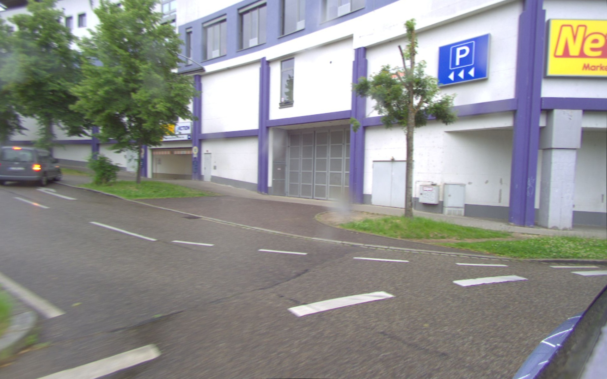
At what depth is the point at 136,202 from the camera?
12467 millimetres

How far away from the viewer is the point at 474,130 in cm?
1305

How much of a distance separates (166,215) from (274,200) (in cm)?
598

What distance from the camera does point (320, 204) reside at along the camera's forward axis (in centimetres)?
1418

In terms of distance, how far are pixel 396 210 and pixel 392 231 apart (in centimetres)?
415

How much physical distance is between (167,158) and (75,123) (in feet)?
26.3

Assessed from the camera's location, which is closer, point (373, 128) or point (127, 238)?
point (127, 238)

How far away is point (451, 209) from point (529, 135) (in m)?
3.72

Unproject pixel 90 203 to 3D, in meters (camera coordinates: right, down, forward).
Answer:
(-7.61, 0.61, 11.41)

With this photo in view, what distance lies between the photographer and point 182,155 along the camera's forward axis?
32178 millimetres

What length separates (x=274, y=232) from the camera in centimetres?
844

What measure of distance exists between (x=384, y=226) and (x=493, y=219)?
18.7 feet

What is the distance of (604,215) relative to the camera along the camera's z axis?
12.9 metres

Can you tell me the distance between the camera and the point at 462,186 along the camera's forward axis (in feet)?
42.0

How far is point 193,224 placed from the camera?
890cm

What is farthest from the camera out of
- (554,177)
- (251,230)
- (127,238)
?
(554,177)

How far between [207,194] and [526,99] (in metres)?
14.8

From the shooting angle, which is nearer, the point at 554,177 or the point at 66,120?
the point at 554,177

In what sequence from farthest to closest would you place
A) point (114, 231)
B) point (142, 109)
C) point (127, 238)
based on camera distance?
point (142, 109) > point (114, 231) > point (127, 238)

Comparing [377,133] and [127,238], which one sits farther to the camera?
[377,133]

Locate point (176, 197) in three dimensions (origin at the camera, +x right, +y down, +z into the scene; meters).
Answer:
(-5.86, 0.55, 14.90)

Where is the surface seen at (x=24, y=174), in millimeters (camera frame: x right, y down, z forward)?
(-12788, -529, 14607)

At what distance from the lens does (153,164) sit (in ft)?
95.7
